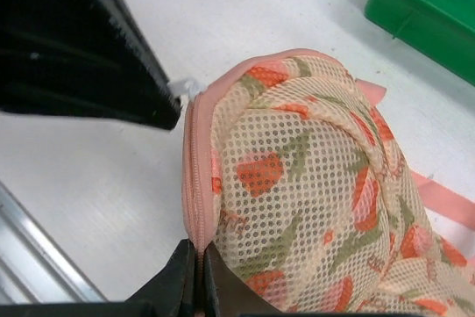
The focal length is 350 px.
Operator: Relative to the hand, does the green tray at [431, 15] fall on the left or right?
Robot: right
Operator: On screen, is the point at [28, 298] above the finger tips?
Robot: no
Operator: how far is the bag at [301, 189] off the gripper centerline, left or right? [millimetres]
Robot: right by 44 mm
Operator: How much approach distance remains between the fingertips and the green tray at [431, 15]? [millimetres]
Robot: about 177 mm
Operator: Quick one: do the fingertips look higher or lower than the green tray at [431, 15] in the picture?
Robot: lower
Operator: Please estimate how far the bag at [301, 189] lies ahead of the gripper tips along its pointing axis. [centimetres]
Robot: about 1.6 cm
